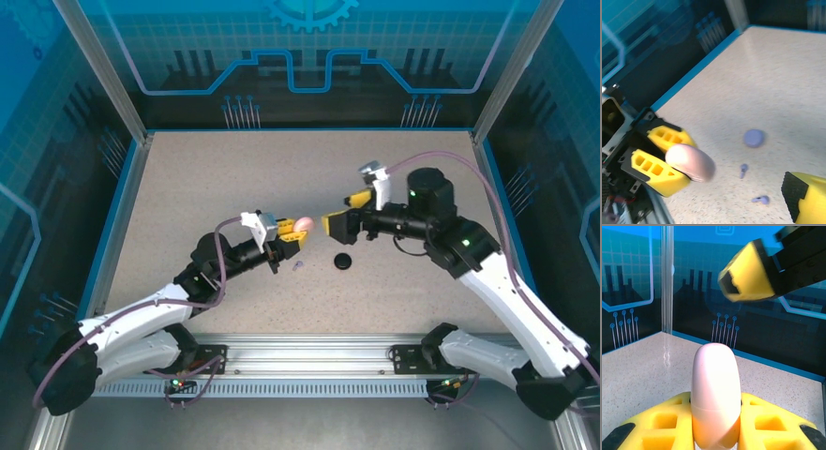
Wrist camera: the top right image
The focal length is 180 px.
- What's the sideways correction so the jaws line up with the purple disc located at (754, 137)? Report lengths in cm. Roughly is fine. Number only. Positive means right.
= +15
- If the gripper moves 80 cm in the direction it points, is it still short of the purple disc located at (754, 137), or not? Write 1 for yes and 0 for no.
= 0
